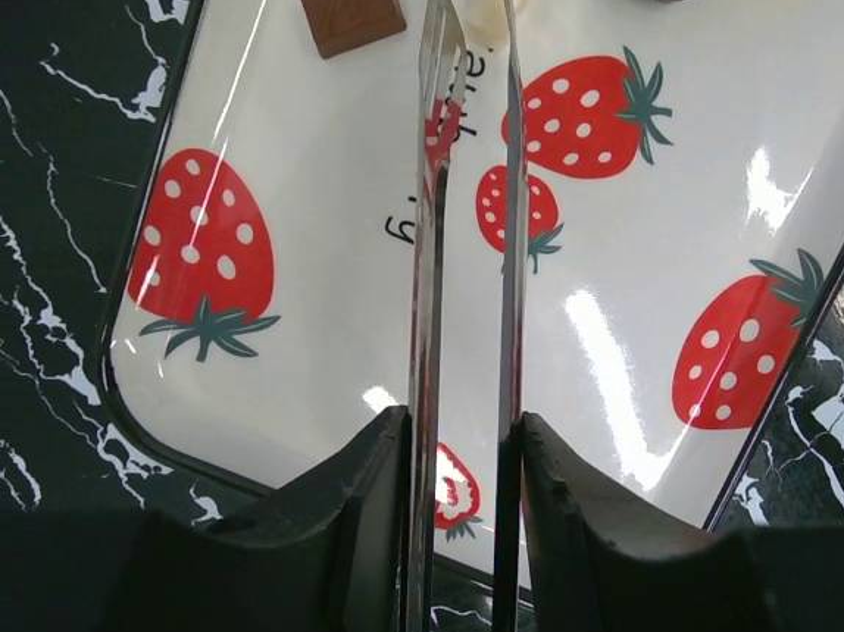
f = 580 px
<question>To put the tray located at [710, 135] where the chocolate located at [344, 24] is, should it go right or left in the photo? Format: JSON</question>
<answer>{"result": "left"}</answer>
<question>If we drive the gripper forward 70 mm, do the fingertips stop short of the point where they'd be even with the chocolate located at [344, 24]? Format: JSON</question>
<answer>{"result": true}</answer>
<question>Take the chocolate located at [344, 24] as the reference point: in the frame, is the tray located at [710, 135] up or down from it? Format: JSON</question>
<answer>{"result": "down"}</answer>
